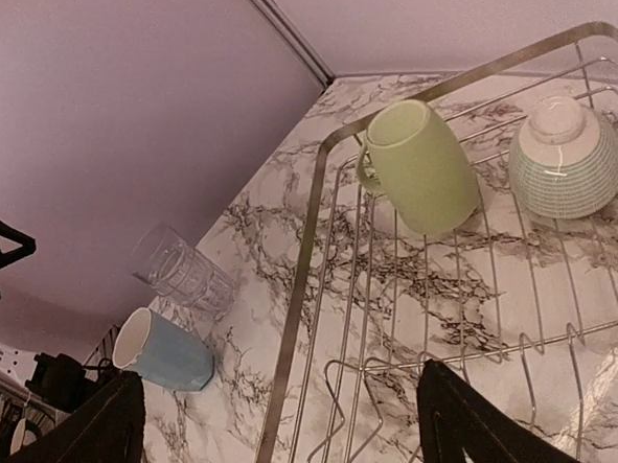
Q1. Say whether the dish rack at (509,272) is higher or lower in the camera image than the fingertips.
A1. higher

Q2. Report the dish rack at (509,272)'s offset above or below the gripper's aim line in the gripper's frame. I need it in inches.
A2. down by 2.8 inches

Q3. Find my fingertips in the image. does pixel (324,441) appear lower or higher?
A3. lower

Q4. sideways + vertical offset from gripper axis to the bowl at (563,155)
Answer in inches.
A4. right by 8.3 inches; up by 1.4 inches

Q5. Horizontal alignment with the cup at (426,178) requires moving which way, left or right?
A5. right

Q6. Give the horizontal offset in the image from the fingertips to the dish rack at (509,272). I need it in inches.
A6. right by 7.7 inches

